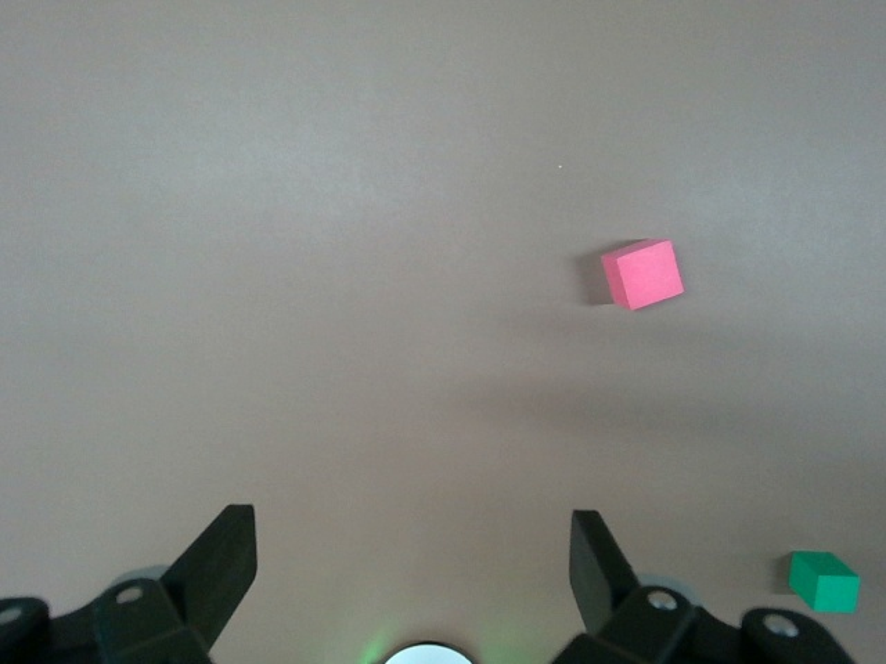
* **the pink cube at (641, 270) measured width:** 7.1 centimetres
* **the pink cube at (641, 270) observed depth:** 56.4 centimetres
